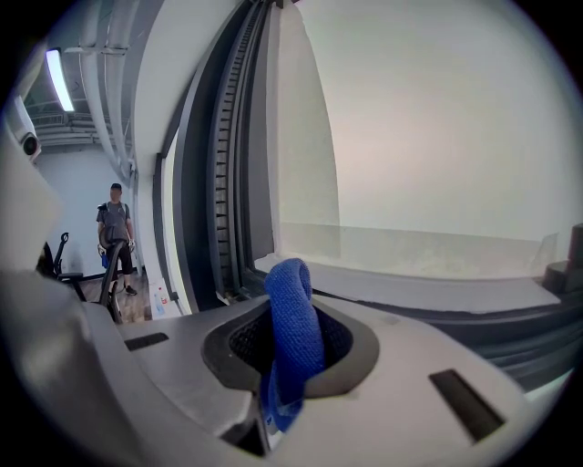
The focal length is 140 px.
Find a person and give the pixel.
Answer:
[113, 238]

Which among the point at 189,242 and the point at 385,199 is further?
the point at 189,242

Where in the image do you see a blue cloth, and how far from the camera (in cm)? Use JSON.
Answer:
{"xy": [290, 283], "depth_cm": 7.6}

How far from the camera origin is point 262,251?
0.172 meters

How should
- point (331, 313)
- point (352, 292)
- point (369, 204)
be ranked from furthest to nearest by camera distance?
1. point (369, 204)
2. point (352, 292)
3. point (331, 313)

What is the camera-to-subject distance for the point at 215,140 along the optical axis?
129 millimetres

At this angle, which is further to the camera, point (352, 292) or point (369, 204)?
point (369, 204)

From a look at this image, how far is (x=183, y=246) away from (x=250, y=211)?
0.310 ft

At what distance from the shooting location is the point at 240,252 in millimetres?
154

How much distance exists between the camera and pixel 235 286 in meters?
0.152

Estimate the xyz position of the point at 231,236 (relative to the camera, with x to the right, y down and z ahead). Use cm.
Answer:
(-7.0, 0.8, 14.7)

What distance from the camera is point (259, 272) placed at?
153 millimetres

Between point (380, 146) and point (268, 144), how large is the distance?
0.461 ft

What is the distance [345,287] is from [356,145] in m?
0.141

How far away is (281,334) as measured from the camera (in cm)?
6.2

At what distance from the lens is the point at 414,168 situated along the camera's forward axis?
0.313ft

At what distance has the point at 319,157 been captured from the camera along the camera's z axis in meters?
0.148

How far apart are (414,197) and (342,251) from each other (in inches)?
3.54

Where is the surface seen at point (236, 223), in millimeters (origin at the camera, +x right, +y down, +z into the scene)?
(-65, -6, 150)
